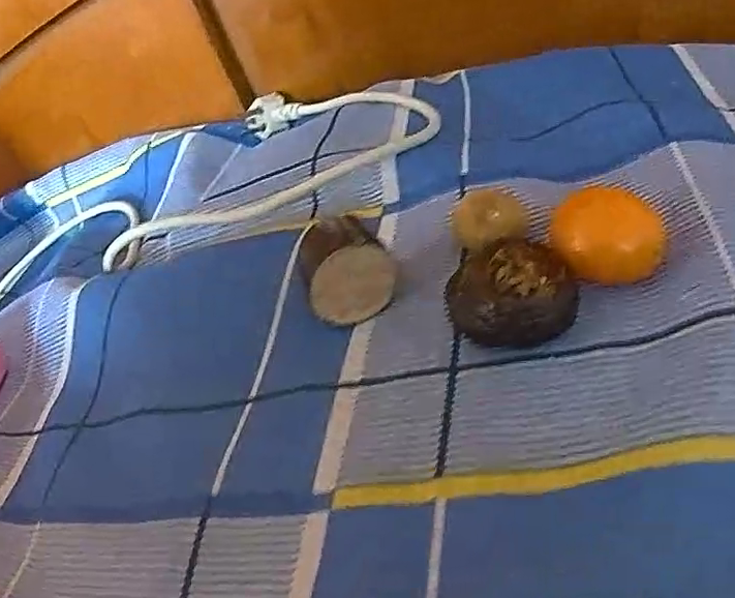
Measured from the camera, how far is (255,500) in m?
0.189

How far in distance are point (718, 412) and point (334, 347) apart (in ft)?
0.441

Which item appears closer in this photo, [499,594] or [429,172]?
[499,594]

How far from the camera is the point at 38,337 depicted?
0.329 meters

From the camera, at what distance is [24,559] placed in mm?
210

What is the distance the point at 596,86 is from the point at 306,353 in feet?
0.691

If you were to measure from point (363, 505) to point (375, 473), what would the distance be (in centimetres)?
1.1

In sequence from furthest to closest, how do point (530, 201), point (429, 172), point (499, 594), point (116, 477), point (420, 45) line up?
point (420, 45)
point (429, 172)
point (530, 201)
point (116, 477)
point (499, 594)

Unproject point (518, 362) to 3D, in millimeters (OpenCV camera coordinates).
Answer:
(46, 19, 191)

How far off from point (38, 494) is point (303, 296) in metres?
0.140

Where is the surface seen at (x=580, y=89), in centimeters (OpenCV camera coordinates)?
(10.7, -11.7, 31.7)

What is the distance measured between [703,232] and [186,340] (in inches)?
8.22

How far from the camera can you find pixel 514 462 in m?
0.163

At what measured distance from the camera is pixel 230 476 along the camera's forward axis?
0.659 feet

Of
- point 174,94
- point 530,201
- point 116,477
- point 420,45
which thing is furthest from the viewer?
point 174,94

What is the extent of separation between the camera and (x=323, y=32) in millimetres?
414

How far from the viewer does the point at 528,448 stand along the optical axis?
0.541ft

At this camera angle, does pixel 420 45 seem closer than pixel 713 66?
No

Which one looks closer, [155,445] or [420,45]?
[155,445]

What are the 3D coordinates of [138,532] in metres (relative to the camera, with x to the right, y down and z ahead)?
(-0.082, 0.074, 0.198)

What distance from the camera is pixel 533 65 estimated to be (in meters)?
0.363

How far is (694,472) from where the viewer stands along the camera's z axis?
13.8 centimetres

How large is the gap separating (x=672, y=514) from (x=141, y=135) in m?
0.468
